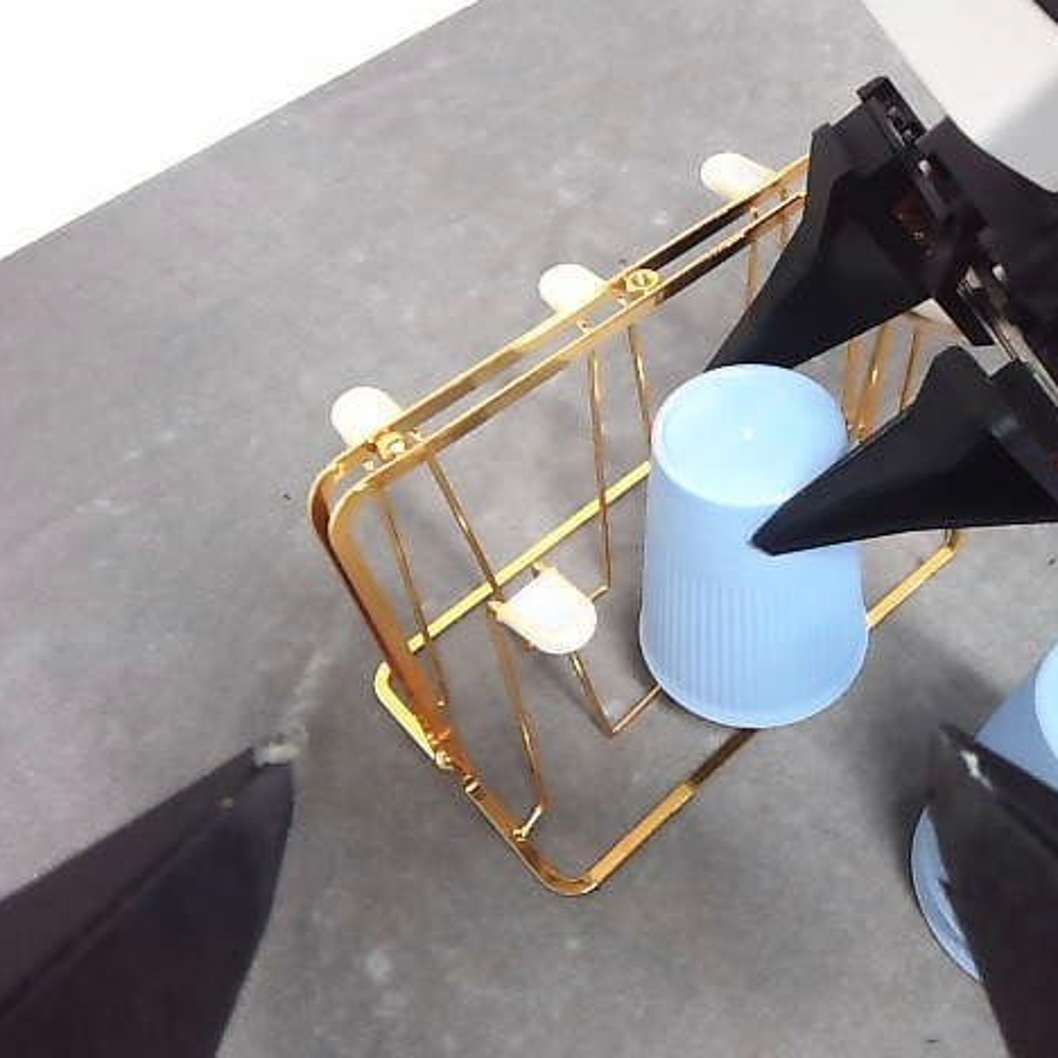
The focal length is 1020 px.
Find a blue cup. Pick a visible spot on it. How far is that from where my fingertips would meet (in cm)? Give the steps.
Where the fingertips would meet: pixel (620, 763), depth ≈ 12.3 cm
Blue cup: pixel (747, 582), depth ≈ 29.8 cm
Ahead = object depth - fingertip depth = 29.8 - 12.3 = 17.5 cm
Right of the fingertips ≈ 3.8 cm
Down from the fingertips ≈ -1.1 cm
Straight-line distance = sqrt(ahead^2 + right^2 + down^2) = sqrt(17.5^2 + 3.8^2 + (-1.1)^2) = 17.9 cm
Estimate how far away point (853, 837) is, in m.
0.373
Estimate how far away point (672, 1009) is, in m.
0.345
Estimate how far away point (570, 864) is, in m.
0.376
